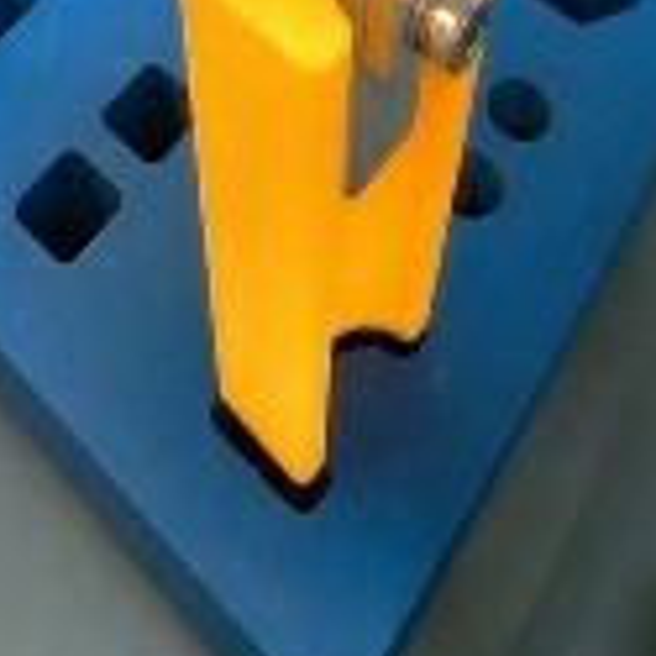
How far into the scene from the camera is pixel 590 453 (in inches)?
9.90

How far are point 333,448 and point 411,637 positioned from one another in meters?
0.058

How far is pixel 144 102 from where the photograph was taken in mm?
243

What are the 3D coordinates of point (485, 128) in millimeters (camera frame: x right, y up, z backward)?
(44, 43, -235)

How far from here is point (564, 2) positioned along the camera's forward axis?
296 millimetres

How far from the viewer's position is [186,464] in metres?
0.190

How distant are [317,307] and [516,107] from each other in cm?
12.6

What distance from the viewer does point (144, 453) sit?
7.51 inches

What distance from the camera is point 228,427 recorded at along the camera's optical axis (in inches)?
7.93

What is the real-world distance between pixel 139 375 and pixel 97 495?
1.30 inches

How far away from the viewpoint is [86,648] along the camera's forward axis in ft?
0.726

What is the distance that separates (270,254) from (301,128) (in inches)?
1.16

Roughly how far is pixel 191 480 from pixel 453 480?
6.0cm

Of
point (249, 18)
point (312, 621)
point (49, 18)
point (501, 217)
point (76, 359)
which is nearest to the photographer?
point (249, 18)

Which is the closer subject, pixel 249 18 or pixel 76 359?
pixel 249 18

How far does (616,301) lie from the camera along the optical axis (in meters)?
0.273

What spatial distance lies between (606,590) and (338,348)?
95 millimetres

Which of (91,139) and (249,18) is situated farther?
(91,139)

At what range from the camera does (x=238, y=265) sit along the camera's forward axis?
0.497ft

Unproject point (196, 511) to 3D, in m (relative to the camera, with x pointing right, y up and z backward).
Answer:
(-0.030, -0.031, -0.186)

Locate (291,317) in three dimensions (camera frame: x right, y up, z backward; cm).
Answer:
(-0.7, 0.2, -15.0)

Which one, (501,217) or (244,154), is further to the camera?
(501,217)

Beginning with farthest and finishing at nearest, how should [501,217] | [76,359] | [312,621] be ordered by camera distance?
[501,217]
[76,359]
[312,621]
